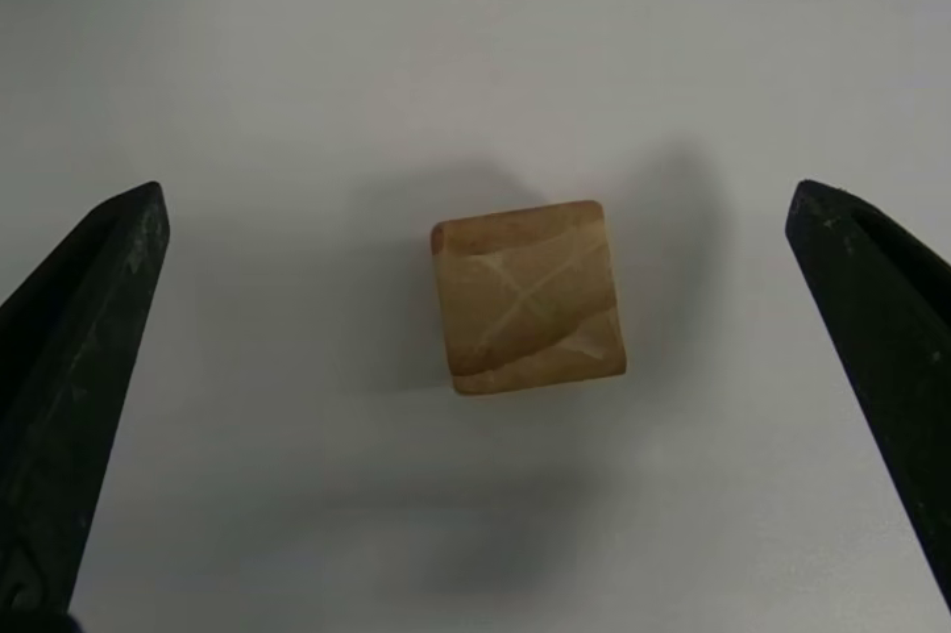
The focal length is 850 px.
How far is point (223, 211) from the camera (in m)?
0.16
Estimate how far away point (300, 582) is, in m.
0.15
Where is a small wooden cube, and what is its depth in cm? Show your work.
Pixel: (528, 296)
Edge pixels: (514, 211), (540, 385)
Span in pixels = sqrt((540 - 514)^2 + (385 - 211)^2) = 176 px
Physical span: about 2.6 cm
Distance from the camera = focal length * physical span / span in pixels = 850 * 2.6 / 176 = 12.6 cm
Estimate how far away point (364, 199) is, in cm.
15.6
